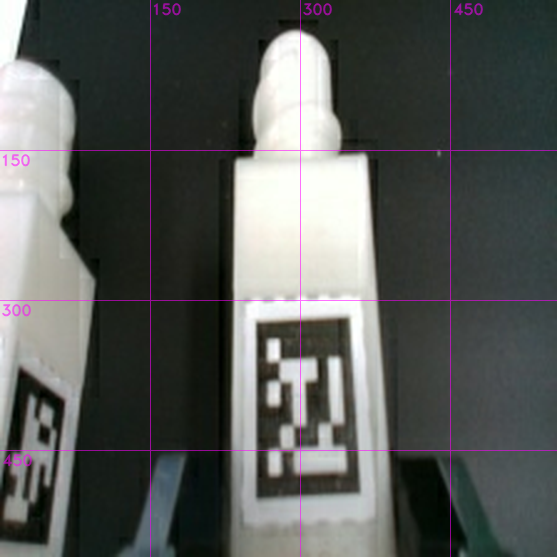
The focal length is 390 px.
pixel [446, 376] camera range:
11.0 centimeters.
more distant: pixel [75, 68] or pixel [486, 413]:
Pixel [75, 68].
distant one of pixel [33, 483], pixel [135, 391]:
Pixel [135, 391].
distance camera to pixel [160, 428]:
10.8 centimeters.
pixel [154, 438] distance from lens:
10.7 centimeters.
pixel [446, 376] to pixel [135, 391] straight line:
8.7 centimeters.
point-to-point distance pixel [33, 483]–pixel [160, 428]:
3.0 centimeters.
